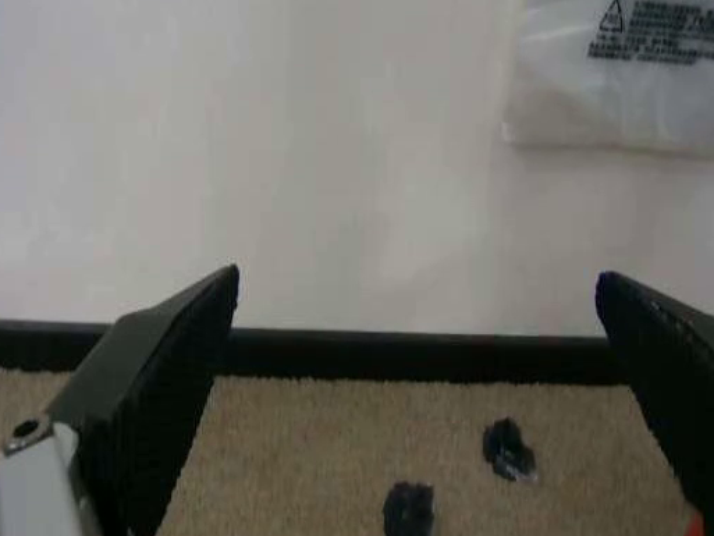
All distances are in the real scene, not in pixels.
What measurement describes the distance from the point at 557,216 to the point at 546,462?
187 millimetres

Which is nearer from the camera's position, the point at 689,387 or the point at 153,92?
the point at 689,387

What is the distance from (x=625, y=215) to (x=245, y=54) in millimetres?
369

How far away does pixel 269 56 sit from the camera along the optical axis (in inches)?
14.79

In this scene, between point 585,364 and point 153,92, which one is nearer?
point 153,92

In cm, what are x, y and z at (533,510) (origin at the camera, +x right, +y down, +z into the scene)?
(16.7, 17.1, 41.1)

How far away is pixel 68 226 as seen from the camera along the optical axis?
1.461 feet

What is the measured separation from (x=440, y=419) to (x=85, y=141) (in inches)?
15.44

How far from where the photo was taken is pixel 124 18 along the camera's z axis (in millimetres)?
368

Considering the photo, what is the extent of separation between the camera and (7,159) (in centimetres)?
41.9

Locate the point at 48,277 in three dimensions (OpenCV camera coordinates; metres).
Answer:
(-0.312, 0.008, 0.470)

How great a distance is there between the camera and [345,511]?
1.334 ft

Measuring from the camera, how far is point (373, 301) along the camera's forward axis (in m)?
0.473

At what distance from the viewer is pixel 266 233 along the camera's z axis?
44.3cm

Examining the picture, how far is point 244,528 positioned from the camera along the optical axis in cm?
39.6

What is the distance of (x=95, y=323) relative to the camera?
1.616ft

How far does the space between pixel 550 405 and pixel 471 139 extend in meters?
0.249

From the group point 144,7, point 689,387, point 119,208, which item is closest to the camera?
point 689,387

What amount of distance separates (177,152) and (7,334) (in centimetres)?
26.3

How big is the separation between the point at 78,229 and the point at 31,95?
0.096m

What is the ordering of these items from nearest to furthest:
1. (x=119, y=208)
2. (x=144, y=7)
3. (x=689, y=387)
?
(x=689, y=387) < (x=144, y=7) < (x=119, y=208)

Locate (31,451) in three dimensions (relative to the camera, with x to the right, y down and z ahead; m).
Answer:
(-0.049, 0.021, 0.069)

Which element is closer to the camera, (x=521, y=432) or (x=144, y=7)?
(x=144, y=7)
